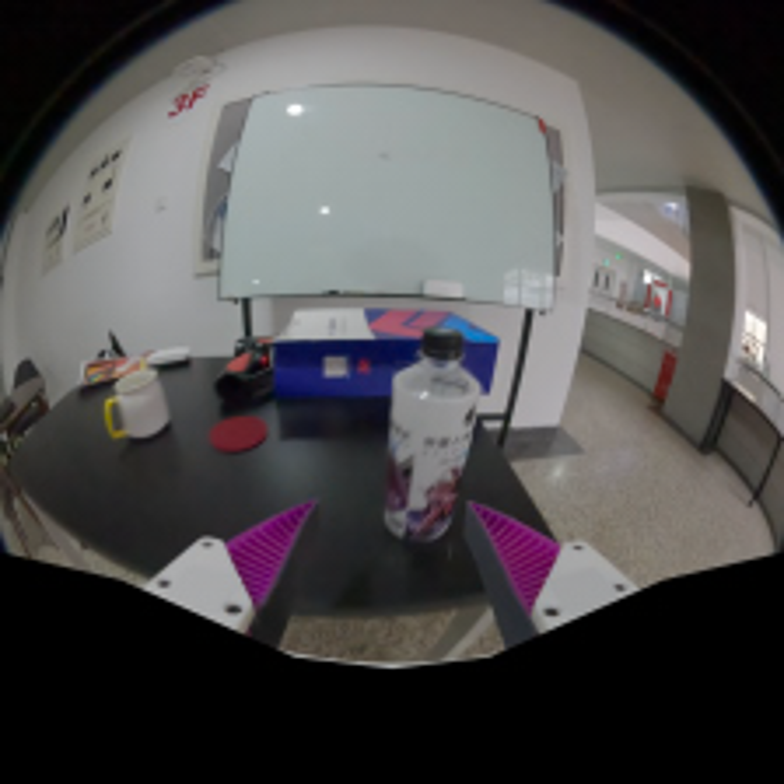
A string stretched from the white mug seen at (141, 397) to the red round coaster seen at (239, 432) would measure 17.0 centimetres.
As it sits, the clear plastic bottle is 18.6 centimetres tall.
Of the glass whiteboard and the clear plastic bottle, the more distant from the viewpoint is the glass whiteboard.
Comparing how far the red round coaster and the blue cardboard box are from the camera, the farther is the blue cardboard box.
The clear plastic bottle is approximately 6.2 centimetres in width.
